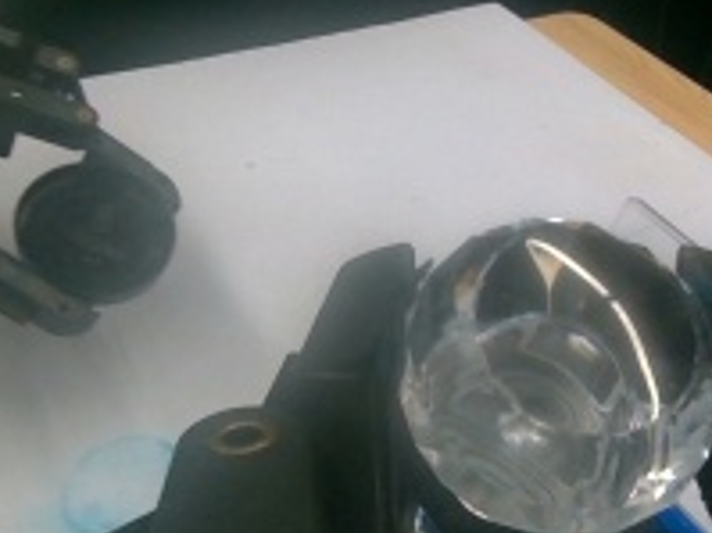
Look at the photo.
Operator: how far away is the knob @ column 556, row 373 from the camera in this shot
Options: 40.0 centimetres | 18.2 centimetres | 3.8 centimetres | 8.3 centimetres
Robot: 8.3 centimetres
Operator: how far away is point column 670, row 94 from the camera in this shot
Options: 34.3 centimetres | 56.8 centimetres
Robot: 56.8 centimetres
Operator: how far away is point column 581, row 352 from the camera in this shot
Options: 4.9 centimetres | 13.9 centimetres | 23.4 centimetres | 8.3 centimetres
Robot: 8.3 centimetres
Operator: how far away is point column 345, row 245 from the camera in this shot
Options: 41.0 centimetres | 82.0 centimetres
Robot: 41.0 centimetres
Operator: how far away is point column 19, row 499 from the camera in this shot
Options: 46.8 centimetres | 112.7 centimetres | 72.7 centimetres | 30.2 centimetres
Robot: 30.2 centimetres
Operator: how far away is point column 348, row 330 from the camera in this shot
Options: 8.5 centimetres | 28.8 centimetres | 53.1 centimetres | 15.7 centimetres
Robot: 8.5 centimetres
